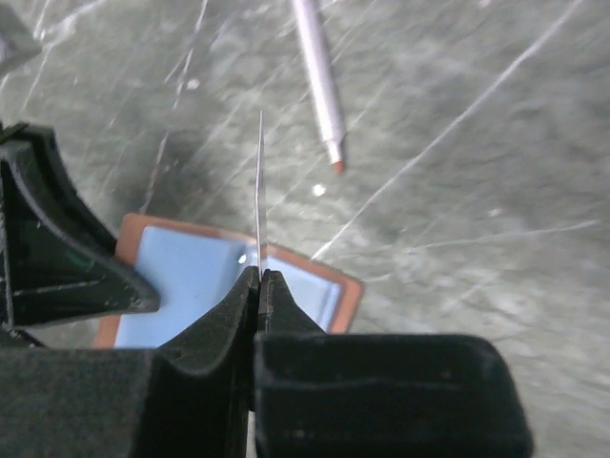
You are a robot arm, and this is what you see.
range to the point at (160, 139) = 11 in
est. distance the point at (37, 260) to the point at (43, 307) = 1 in
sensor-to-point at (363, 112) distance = 9 in
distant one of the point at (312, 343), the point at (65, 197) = the point at (65, 197)
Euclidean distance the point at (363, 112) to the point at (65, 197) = 7 in
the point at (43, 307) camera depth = 9 in
